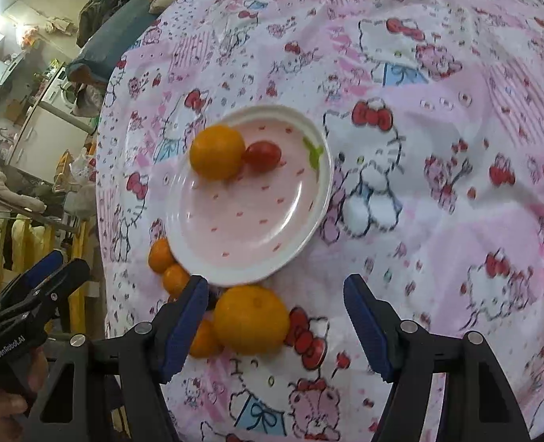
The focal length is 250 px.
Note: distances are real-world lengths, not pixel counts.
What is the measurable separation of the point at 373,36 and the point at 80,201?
6.474ft

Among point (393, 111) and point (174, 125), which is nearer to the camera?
point (393, 111)

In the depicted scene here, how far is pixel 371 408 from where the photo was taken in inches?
5.31

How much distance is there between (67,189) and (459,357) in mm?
2301

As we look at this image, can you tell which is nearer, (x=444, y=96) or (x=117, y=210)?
(x=444, y=96)

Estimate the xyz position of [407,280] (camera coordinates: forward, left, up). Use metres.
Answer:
(0.163, -0.103, -0.046)

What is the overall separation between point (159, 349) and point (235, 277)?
145 millimetres

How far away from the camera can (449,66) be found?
16.8 centimetres

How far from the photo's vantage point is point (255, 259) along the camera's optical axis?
0.227 m

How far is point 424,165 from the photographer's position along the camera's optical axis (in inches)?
7.00

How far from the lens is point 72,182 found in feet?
4.903

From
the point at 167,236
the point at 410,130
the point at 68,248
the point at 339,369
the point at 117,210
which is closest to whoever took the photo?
the point at 339,369

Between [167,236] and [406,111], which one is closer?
[406,111]

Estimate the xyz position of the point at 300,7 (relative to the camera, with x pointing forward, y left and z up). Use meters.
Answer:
(0.305, -0.048, 0.370)

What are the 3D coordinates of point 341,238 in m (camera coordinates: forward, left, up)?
(0.195, -0.057, -0.014)

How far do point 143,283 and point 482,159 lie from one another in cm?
40.2

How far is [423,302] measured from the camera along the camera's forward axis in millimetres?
150

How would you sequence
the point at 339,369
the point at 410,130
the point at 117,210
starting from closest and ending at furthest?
the point at 339,369 → the point at 410,130 → the point at 117,210

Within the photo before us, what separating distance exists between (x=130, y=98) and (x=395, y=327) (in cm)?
56.2

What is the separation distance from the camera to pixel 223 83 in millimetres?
309

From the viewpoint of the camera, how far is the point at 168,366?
6.4 centimetres

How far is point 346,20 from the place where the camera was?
0.829ft

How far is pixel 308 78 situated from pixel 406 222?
20.3cm
